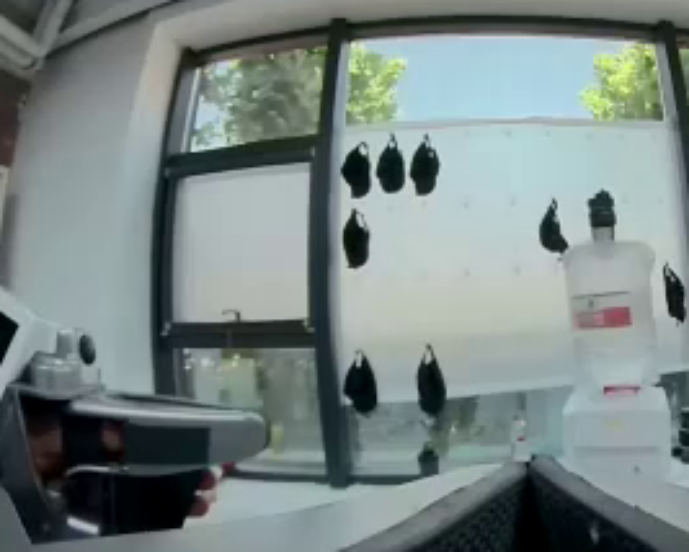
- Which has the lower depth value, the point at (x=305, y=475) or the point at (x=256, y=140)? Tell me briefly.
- The point at (x=305, y=475) is closest.
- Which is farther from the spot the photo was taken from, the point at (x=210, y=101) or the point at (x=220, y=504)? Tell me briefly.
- My answer is the point at (x=210, y=101).
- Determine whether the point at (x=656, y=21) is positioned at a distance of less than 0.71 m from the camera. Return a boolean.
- false
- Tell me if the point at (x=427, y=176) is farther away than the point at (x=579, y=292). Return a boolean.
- true
